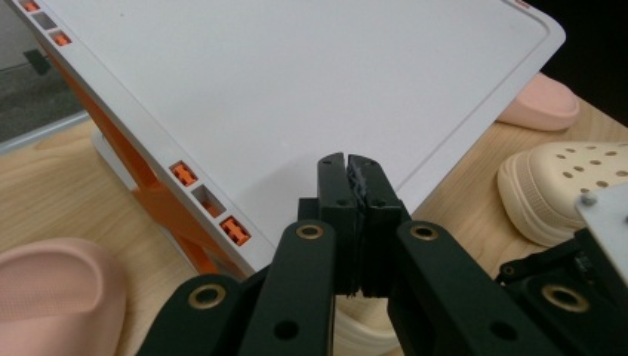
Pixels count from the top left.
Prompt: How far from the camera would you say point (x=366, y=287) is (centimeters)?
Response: 8.5 centimeters

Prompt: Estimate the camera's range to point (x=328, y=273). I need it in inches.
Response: 2.4 inches

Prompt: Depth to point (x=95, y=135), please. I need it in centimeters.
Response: 29.4 centimeters

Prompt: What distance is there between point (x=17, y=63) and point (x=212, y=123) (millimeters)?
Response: 1523 millimeters

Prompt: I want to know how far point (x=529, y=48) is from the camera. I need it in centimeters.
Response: 18.4 centimeters

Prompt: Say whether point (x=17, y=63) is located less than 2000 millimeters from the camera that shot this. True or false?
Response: true

